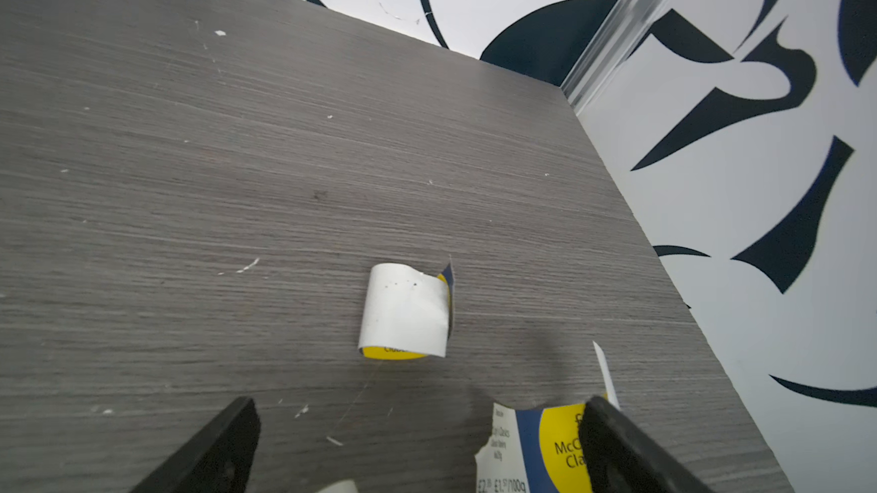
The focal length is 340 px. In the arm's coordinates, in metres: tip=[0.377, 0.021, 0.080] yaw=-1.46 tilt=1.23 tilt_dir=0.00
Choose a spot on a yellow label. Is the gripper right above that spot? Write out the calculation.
Yellow label: at (562, 452)
Spot straight below the gripper: (380, 458)
Offset right in the image ≈ 0.086 m
Offset up in the image ≈ 0.007 m
Image right, in the arm's axes = (cos(yaw), sin(yaw)) = (cos(-1.46), sin(-1.46)) = (0.111, -0.994)
Image up, in the arm's axes = (-sin(yaw), cos(yaw)) = (0.994, 0.111)
Move = offset right × image right + offset up × image up = 0.086 × (0.111, -0.994) + 0.007 × (0.994, 0.111) = (0.017, -0.085) m
Target = tip + move = (0.377, 0.021) + (0.017, -0.085) = (0.394, -0.064) m
Distance to move = √(0.017² + (-0.085)²) = 0.087 m
Lined up (within 0.02 m)? 0.087 ≥ 0.02, so no
